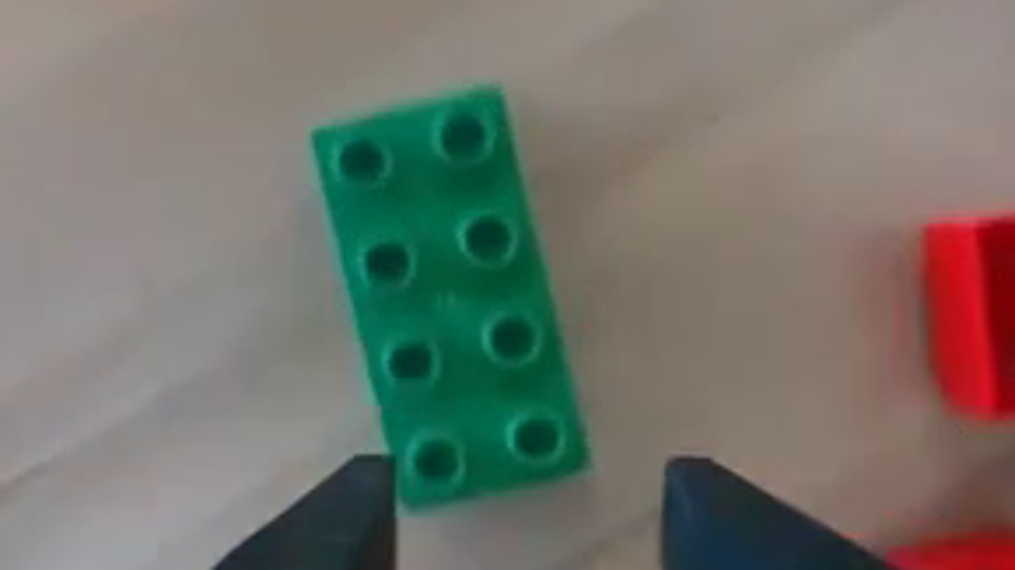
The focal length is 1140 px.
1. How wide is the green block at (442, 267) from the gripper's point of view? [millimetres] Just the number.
30
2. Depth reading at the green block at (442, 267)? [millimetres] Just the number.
178
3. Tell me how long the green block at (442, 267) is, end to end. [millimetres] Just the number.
62
